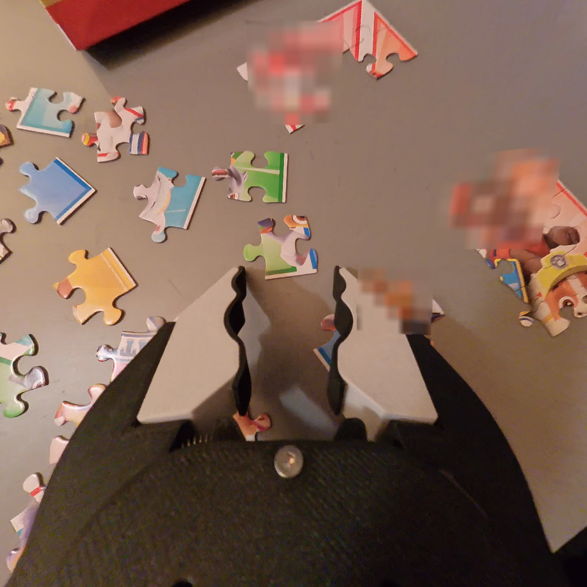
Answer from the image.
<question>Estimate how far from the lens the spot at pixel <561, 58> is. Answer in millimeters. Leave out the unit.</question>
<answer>184</answer>
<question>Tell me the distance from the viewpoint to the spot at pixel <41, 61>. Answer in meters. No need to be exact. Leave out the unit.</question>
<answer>0.18</answer>
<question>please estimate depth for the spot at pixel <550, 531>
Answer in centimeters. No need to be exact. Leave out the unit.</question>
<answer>13</answer>
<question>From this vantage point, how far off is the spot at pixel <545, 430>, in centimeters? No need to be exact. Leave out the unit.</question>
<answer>14</answer>
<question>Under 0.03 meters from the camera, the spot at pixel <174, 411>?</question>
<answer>nope</answer>
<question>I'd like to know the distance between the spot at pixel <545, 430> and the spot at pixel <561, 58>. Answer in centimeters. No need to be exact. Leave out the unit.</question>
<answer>26</answer>
